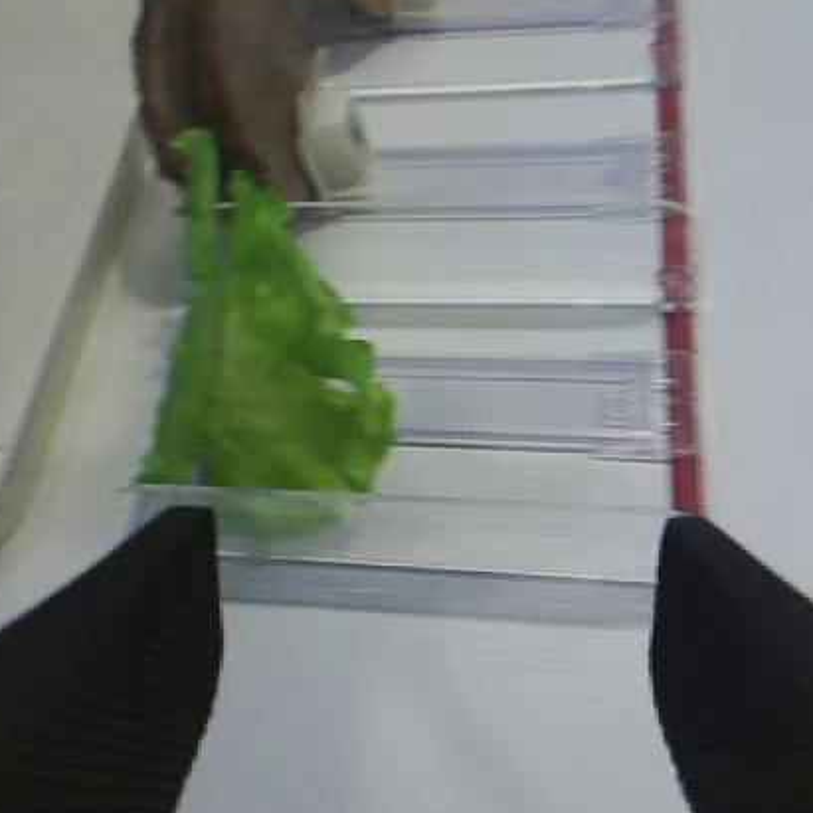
Centering the tool tip on the lettuce near (275,402) calls for a sideways translation of 51 millimetres left.
Looking down the gripper's axis, the fingertips are behind the lettuce near (275,402) by 161 millimetres.
